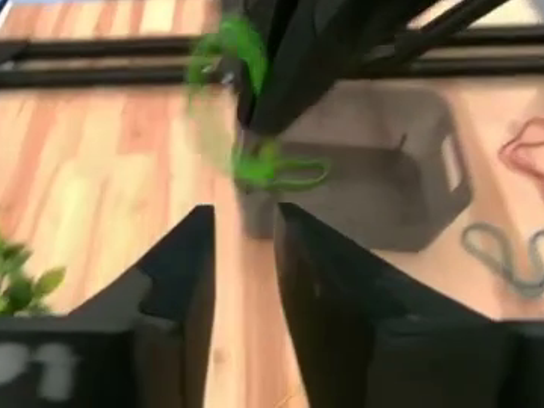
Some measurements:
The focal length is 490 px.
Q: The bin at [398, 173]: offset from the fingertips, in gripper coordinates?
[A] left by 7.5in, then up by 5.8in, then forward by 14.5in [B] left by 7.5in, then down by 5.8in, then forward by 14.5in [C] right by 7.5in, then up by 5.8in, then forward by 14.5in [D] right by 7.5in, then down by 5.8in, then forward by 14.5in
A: D
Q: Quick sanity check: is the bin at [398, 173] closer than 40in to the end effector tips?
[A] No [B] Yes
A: B
